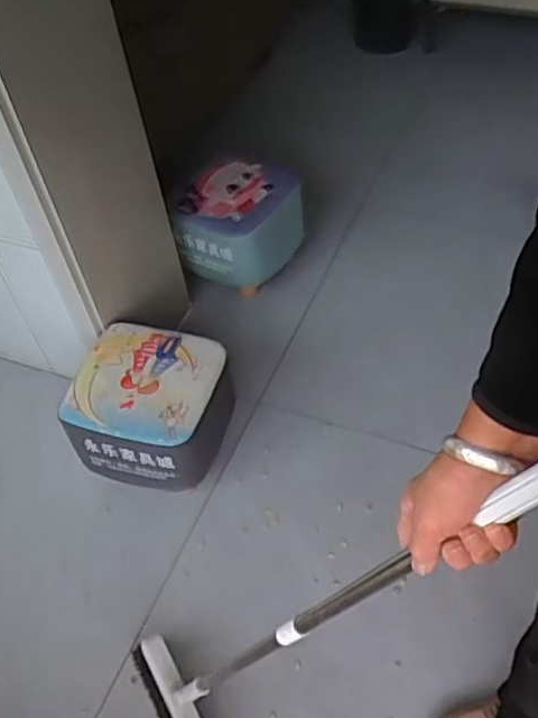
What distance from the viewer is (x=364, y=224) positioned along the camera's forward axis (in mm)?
1821

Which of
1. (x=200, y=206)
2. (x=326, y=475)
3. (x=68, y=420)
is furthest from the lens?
(x=200, y=206)

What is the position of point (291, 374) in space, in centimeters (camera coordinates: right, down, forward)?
(5.2, 3.6, 153.0)

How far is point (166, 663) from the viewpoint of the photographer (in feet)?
3.393

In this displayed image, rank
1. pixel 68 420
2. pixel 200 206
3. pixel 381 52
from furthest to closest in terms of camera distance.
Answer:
pixel 381 52
pixel 200 206
pixel 68 420

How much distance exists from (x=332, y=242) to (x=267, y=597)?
3.033ft

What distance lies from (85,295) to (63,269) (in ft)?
0.206

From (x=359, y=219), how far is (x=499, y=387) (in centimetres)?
140.5

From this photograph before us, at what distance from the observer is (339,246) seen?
1.780 metres

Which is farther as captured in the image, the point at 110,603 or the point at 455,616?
the point at 110,603

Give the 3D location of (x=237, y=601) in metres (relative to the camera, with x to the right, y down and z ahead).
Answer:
(-0.056, 0.436, 1.223)

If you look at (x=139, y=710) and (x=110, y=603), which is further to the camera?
(x=110, y=603)

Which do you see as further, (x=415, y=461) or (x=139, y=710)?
(x=415, y=461)

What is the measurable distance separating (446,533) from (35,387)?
122.6cm

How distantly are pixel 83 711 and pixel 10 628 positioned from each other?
22.2cm

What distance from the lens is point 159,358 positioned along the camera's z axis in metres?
1.289

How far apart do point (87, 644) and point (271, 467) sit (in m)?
0.455

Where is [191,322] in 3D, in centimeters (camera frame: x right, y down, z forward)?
(-18.8, -8.6, 171.3)

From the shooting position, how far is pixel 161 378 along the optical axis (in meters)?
1.260

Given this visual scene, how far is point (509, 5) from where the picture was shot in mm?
2080

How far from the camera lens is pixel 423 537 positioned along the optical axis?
1.569 feet

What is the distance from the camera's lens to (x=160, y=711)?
3.564 feet

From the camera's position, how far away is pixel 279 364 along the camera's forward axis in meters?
1.529
